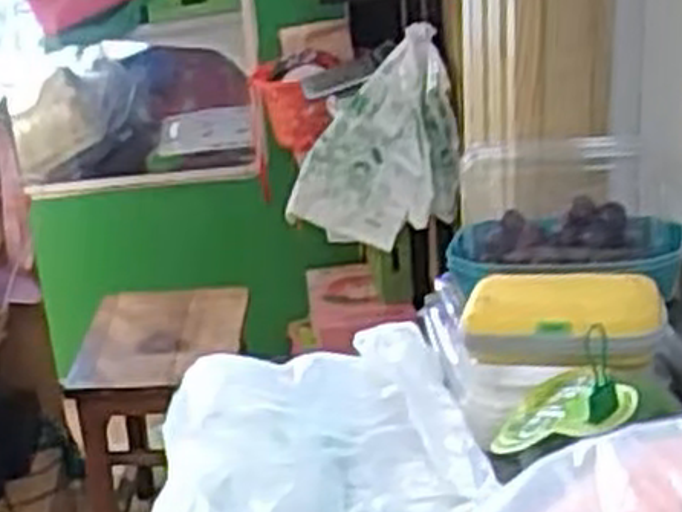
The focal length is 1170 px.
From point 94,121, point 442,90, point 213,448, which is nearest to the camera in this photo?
point 213,448

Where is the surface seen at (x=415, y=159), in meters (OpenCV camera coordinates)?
(0.120, -0.156, 1.898)

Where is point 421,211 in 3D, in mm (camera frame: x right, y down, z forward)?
(132, -73, 1928)

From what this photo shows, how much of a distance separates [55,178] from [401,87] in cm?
91.1

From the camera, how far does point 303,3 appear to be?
2.176 m

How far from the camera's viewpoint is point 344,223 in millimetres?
1902

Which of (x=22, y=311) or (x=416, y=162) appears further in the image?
(x=22, y=311)

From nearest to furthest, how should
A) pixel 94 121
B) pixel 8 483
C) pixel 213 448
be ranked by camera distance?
pixel 213 448
pixel 8 483
pixel 94 121

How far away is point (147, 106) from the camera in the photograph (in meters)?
2.627

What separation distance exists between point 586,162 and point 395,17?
3.559 ft

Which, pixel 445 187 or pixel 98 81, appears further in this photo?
pixel 98 81

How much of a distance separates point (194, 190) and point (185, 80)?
29.8 cm

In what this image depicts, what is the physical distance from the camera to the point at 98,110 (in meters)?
2.534

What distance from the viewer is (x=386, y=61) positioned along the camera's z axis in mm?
1858

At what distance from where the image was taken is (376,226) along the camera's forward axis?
1.943 m

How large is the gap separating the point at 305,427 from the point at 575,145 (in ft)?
1.083

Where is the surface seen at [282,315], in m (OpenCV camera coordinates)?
(-0.123, 0.125, 2.441)

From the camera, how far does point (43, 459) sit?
216.8 cm

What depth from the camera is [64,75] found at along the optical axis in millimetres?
2388

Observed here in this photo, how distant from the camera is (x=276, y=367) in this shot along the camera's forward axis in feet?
3.338

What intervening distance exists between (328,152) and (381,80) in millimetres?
143

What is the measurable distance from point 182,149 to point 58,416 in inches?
24.83

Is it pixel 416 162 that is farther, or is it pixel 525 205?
pixel 416 162
